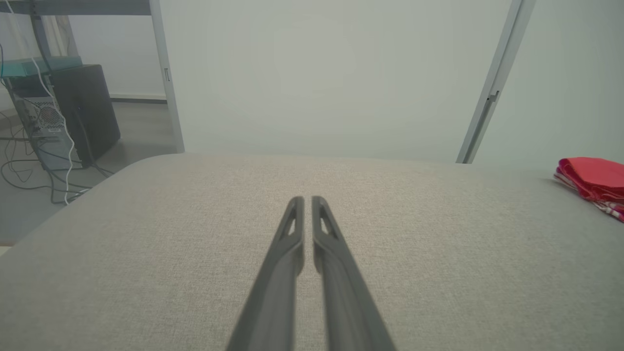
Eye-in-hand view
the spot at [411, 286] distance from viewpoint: 232 millimetres.
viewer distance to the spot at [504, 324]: 207 millimetres.
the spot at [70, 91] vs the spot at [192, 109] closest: The spot at [192, 109].
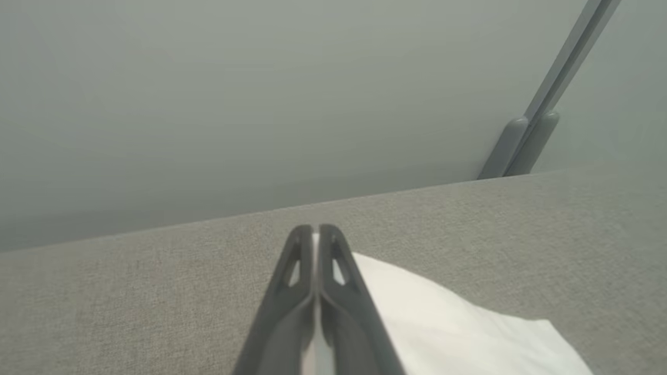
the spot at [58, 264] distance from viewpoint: 194 millimetres.
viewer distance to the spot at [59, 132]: 342 millimetres.
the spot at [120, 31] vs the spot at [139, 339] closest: The spot at [139, 339].
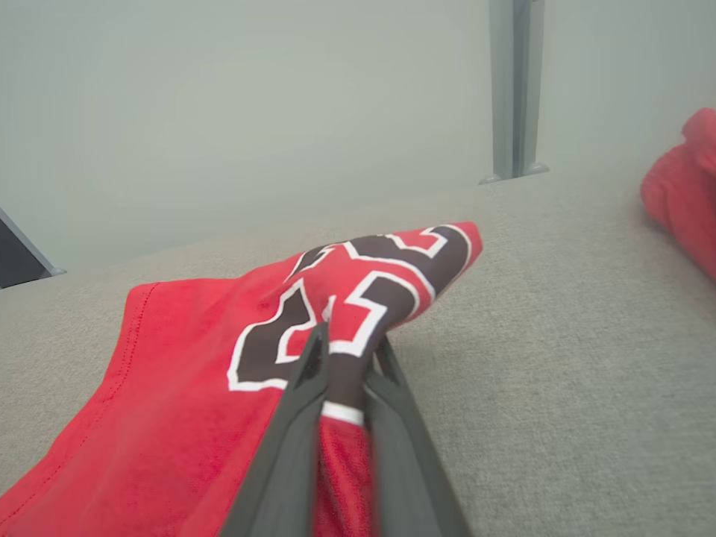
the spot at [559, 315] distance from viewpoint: 206 millimetres.
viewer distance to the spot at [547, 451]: 151 millimetres.
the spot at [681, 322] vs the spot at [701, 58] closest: The spot at [681, 322].
